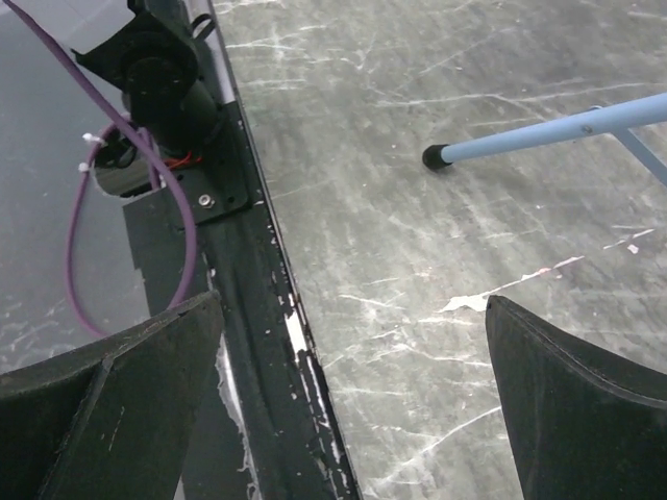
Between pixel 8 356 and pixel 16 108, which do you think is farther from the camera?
pixel 16 108

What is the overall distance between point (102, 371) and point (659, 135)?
422 millimetres

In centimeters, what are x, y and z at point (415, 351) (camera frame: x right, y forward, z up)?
(6.2, 33.8, -7.7)

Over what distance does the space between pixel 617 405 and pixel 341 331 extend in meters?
0.29

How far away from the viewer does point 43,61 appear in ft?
1.67

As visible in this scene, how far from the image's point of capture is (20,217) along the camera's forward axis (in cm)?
45.0

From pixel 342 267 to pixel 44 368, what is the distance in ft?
0.94

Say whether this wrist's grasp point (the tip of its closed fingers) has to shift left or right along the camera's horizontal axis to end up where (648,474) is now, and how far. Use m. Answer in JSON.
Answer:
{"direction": "right", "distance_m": 0.038}

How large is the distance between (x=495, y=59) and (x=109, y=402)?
41.9 cm

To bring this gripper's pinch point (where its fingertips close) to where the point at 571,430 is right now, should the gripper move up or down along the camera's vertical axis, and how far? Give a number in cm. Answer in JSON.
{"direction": "down", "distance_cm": 1.7}

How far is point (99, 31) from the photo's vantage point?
29.1cm

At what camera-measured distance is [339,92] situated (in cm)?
42.6

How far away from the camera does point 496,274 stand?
1.123ft

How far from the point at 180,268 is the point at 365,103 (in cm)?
22.0

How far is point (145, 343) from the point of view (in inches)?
4.10

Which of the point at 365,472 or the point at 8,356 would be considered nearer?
the point at 365,472

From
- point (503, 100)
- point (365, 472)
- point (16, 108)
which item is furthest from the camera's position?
point (16, 108)

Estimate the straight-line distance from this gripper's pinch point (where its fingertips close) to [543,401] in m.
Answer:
0.07

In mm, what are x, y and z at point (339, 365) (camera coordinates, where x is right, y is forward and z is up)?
(5, 347, -88)

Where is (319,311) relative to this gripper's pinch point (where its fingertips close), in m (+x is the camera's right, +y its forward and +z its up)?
(-0.017, 0.214, -0.031)

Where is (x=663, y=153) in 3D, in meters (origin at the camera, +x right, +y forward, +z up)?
(0.268, 0.344, 0.078)

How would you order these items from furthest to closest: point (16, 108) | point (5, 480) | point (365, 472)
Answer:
1. point (16, 108)
2. point (365, 472)
3. point (5, 480)

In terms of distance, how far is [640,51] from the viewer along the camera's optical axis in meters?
0.38

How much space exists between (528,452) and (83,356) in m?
0.10

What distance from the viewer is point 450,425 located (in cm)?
31.6

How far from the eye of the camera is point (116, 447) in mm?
92
